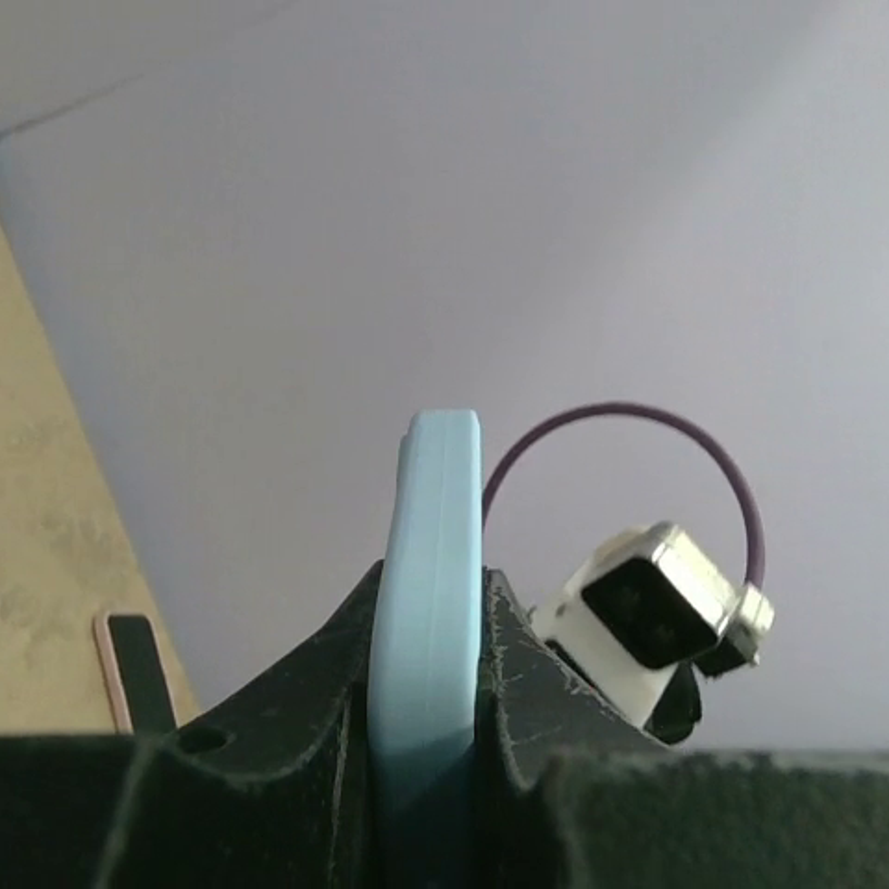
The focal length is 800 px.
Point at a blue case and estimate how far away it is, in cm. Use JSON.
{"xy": [428, 591], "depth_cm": 10.0}
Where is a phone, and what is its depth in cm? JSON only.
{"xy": [125, 630], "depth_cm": 71.9}
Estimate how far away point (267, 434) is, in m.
0.816
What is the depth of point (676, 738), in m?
0.356
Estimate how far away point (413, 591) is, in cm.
10.0
